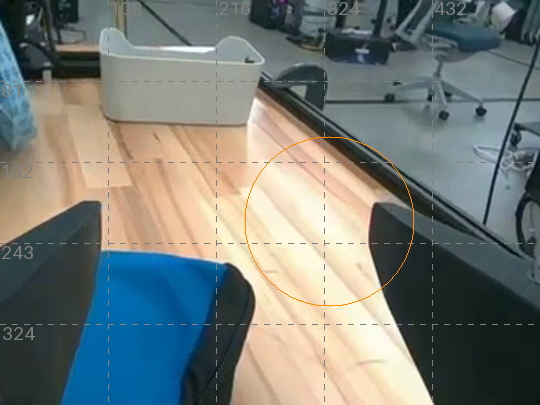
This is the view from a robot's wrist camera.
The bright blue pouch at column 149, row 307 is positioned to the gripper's left.
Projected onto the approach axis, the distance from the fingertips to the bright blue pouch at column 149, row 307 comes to 89mm.
